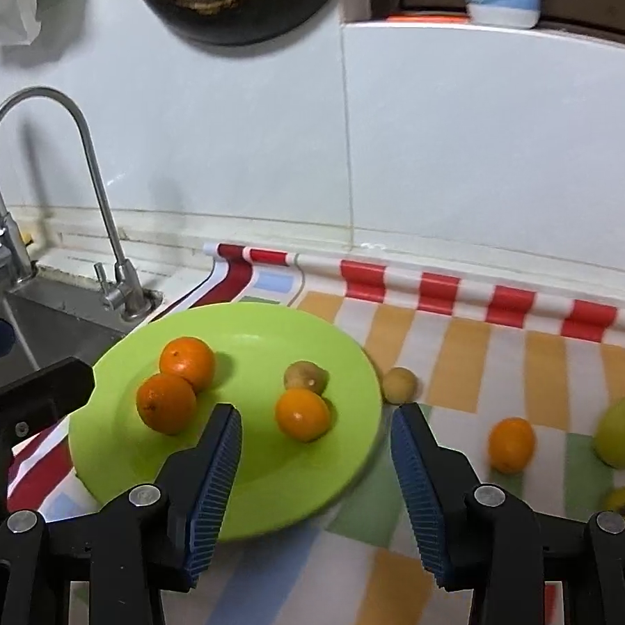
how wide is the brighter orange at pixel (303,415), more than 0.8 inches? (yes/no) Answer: yes
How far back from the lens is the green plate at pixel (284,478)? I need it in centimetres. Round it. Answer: Roughly 24 centimetres from the viewpoint.
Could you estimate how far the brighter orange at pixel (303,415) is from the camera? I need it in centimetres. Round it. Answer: That's 26 centimetres.
